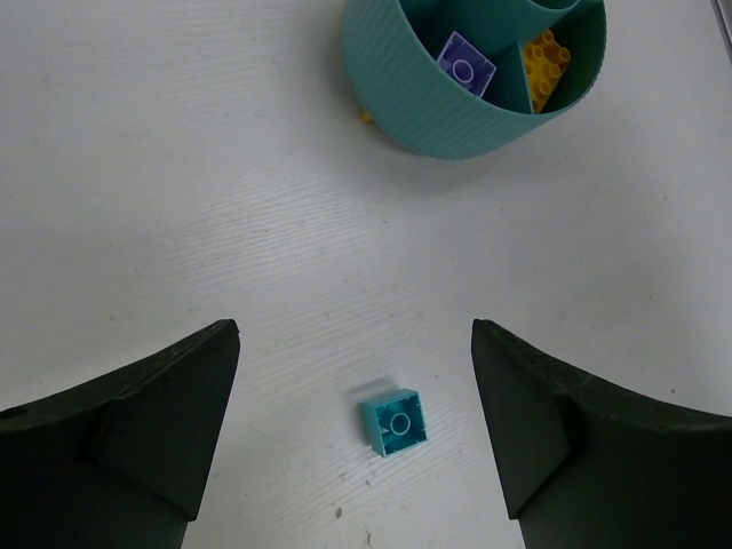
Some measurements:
Of the spot at pixel (x=397, y=269) and the spot at pixel (x=539, y=251), which sits deeper in the scene?
=> The spot at pixel (x=539, y=251)
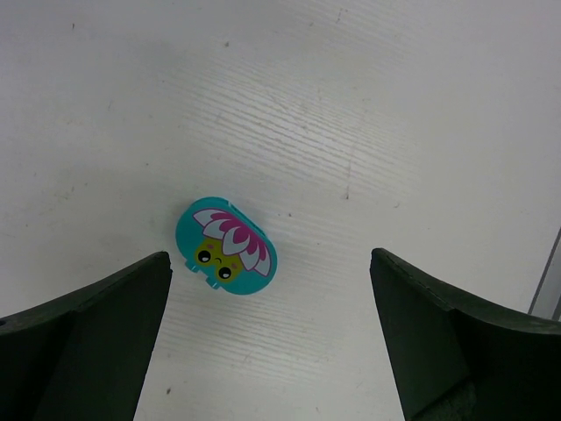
Of the spot at pixel (x=429, y=139) and the spot at pixel (x=35, y=403), which sits deeper in the scene?
=> The spot at pixel (x=429, y=139)
